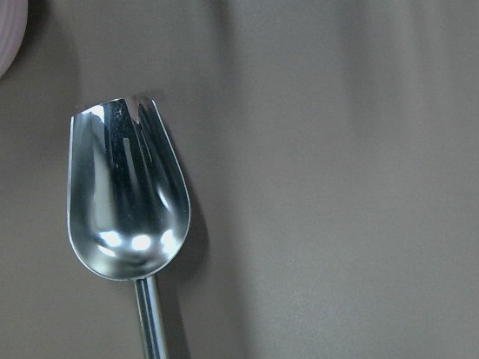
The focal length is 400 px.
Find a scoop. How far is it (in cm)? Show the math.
Location: (127, 196)
Endpoints: (70, 242), (182, 242)
Span in the image = 182 - 70 = 112 px
Actual span ≈ 8.5 cm
Distance = focal length * actual span / span in the image = 400 * 8.5 / 112 = 30.4 cm
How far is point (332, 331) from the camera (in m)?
0.347
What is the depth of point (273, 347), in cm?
35.0
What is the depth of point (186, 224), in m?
0.314
